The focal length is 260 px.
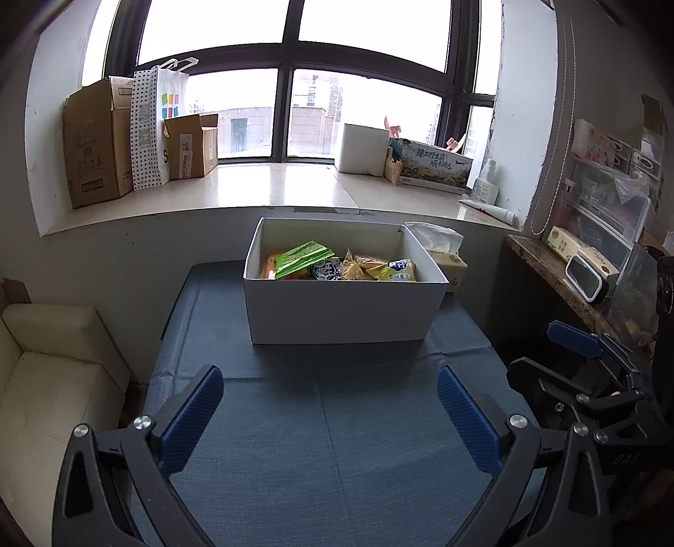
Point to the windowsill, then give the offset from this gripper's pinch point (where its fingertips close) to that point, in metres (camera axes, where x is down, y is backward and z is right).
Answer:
[270, 185], offset (-0.312, -0.493, -0.162)

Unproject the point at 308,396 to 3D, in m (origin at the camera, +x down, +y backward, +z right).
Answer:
(0.138, -0.320, -0.032)

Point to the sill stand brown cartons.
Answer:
[95, 143]

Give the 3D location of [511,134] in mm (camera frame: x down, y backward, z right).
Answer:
(-534, -596, 605)

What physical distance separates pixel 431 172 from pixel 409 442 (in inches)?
33.25

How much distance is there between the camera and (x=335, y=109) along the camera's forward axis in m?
0.86

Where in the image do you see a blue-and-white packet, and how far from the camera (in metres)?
(327, 269), 0.414 metres

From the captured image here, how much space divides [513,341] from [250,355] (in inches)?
48.95

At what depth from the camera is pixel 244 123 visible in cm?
82.4

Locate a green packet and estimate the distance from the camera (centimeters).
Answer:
(304,258), 33.2 centimeters

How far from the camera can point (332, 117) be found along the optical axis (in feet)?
2.88

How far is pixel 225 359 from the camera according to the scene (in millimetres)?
349

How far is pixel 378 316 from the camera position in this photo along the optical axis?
37.3cm

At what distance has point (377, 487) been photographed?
0.23 meters

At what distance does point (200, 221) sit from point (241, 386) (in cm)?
35.8

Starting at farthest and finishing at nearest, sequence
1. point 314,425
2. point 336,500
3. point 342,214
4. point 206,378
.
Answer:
point 342,214 → point 314,425 → point 336,500 → point 206,378

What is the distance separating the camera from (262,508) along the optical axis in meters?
0.19

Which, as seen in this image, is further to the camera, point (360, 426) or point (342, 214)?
point (342, 214)

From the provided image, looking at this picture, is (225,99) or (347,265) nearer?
(347,265)

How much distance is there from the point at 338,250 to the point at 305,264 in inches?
8.29

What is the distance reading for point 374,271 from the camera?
1.472ft

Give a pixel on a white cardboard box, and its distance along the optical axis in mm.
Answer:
(343,309), 356 mm

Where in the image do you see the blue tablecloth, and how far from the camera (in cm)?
(324, 425), 28.9 cm
